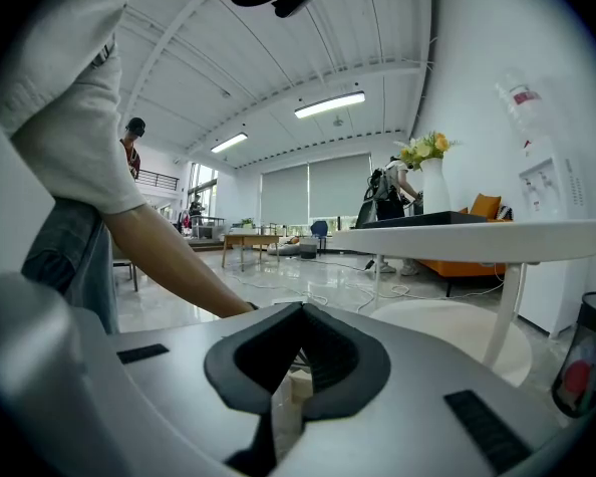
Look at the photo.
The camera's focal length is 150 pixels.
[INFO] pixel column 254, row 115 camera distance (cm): 231.3
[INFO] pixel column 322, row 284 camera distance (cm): 133.1
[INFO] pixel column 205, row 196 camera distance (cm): 539.0
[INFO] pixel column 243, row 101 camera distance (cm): 209.4
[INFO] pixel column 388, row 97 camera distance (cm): 177.9
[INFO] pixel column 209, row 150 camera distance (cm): 359.9
